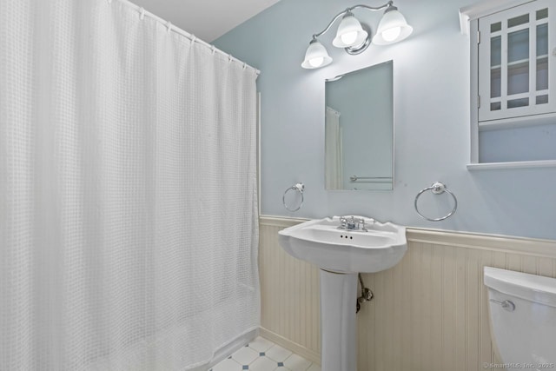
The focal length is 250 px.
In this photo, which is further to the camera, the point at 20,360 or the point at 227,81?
the point at 227,81

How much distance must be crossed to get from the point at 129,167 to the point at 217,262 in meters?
0.73

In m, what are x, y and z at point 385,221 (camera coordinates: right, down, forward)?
(0.55, 0.18, 1.27)

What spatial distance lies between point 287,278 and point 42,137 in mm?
1392

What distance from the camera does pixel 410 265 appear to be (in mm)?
1188

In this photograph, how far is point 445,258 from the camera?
3.61 feet

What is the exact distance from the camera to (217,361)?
1479mm

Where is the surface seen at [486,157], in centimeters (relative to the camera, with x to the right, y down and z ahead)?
(86, -11, 103)

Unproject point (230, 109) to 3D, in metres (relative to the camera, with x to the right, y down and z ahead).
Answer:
(-0.30, -0.48, 1.57)

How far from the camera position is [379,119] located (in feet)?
4.25

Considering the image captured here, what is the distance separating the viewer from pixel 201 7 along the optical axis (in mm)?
1721

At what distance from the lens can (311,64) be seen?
143cm

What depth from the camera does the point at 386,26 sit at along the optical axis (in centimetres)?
113

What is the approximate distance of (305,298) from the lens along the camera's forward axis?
5.01 feet

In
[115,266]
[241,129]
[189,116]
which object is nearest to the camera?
[115,266]

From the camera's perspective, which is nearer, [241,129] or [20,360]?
[20,360]

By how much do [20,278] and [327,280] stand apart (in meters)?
1.14

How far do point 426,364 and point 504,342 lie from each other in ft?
1.29

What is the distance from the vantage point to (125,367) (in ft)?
3.58

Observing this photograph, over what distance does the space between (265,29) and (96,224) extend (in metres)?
1.60

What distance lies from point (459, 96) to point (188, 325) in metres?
1.71

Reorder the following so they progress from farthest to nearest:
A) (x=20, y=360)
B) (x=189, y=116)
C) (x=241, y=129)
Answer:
(x=241, y=129), (x=189, y=116), (x=20, y=360)

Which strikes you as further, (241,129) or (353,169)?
(241,129)
